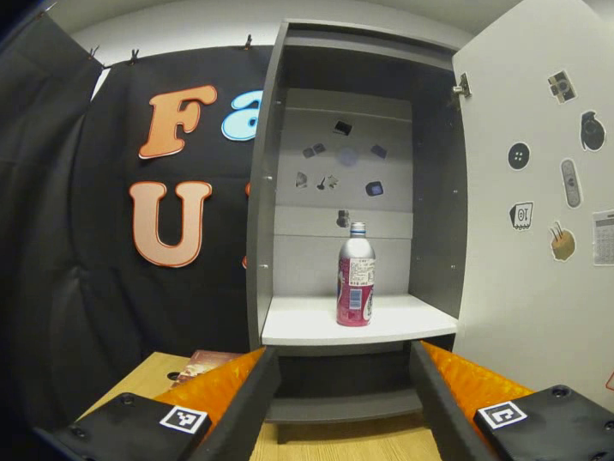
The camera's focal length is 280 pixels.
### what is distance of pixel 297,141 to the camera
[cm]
67.6 centimeters.

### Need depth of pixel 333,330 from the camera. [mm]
It's 424 millimeters away.

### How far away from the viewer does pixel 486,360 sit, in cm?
Around 31.0 centimeters.

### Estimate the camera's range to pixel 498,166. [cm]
It's about 32.2 centimeters away.

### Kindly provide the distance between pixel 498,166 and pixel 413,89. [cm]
39.4 centimeters or so.

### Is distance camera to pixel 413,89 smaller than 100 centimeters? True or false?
true

